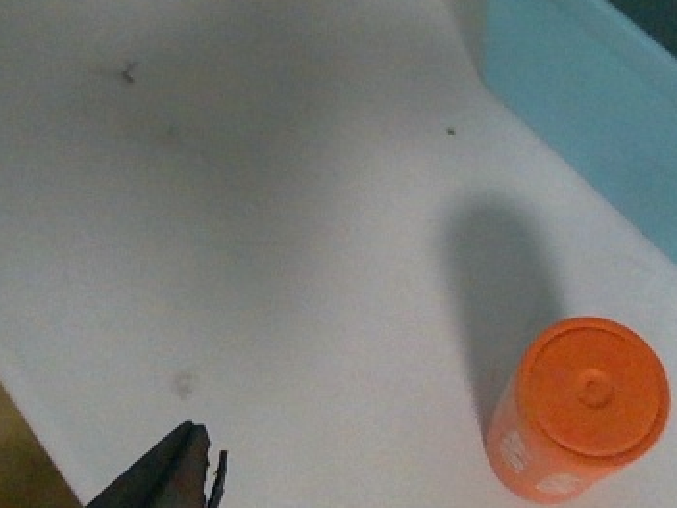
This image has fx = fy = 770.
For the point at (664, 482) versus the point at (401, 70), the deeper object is the point at (401, 70).
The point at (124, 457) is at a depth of twenty-nine centimetres.
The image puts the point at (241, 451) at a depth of twenty-nine centimetres.
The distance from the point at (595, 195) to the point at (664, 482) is twelve centimetres.
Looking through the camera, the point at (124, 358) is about thirty-one centimetres away.
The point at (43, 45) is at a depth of thirty-eight centimetres.
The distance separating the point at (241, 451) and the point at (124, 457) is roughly four centimetres.
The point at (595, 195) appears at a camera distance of thirty-three centimetres.
